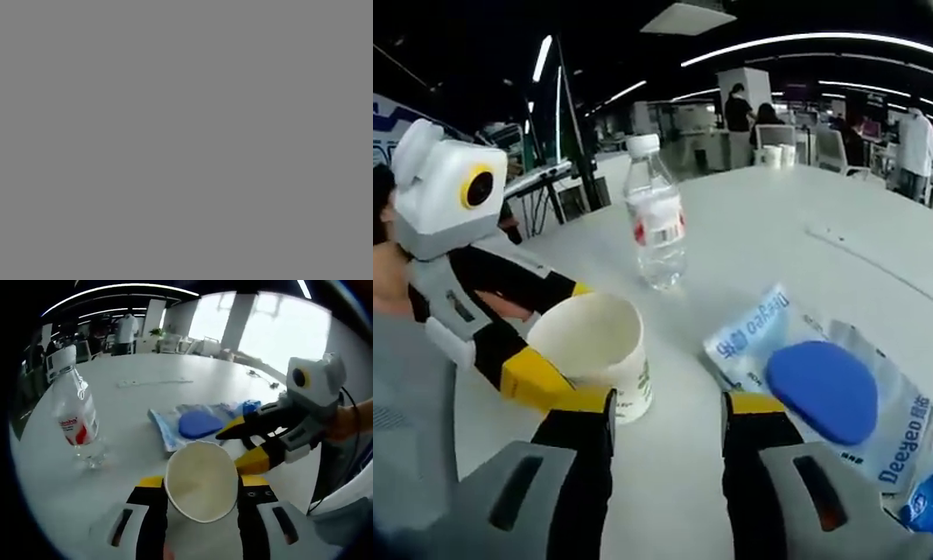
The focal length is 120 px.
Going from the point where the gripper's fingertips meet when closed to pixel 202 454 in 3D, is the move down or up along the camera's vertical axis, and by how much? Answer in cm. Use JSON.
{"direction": "up", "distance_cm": 2.1}

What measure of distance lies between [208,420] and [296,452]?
212 millimetres

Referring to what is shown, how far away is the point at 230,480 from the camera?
4.10 inches

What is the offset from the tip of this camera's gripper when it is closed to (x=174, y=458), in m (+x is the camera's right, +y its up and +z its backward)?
(-0.019, 0.020, 0.018)

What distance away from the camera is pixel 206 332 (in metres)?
3.006

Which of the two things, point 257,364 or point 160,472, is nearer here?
point 160,472

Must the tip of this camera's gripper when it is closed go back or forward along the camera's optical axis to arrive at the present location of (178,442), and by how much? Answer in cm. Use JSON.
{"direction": "forward", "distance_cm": 9.2}

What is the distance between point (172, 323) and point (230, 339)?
11.970 feet

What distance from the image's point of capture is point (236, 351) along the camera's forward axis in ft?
7.892

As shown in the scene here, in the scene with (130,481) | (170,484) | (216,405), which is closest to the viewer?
(170,484)

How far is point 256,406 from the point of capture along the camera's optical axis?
39.5 cm

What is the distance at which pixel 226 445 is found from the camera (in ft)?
0.835

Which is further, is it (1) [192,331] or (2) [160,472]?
(1) [192,331]

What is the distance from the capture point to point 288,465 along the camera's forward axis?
0.246 m

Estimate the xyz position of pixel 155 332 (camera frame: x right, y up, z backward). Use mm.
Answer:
(-1161, 2450, -2506)

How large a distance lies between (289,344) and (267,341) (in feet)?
1.528

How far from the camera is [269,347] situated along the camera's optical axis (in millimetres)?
1785

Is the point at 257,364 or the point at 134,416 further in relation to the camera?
the point at 257,364

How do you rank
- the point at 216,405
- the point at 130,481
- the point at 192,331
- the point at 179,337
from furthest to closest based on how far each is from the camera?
the point at 192,331
the point at 179,337
the point at 216,405
the point at 130,481

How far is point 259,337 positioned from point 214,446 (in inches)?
110.01

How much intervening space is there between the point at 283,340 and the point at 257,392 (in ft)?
6.774

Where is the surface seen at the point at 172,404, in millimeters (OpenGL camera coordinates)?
(-69, 53, -325)

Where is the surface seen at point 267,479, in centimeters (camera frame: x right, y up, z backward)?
(14.1, -11.2, -20.6)

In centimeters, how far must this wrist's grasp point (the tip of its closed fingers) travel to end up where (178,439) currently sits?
10.9

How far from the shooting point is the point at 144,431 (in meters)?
0.230

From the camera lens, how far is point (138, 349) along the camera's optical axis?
225.0 centimetres

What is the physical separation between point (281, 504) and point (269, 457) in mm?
61
